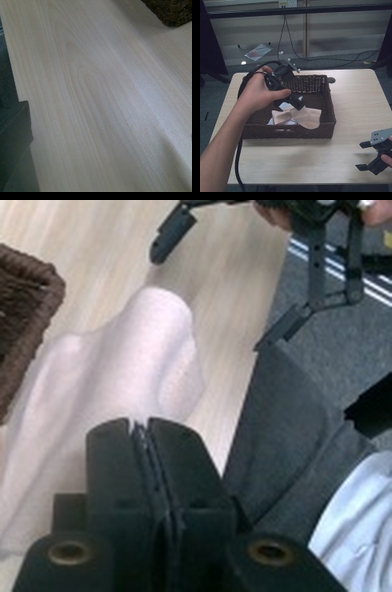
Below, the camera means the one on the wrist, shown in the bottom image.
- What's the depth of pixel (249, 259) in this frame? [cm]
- 48 centimetres
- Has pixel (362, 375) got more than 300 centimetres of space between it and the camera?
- nope
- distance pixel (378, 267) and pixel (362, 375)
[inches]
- 10 inches
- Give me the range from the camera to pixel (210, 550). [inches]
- 3 inches
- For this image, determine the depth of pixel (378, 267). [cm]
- 145 centimetres
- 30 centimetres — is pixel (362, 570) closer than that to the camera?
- nope
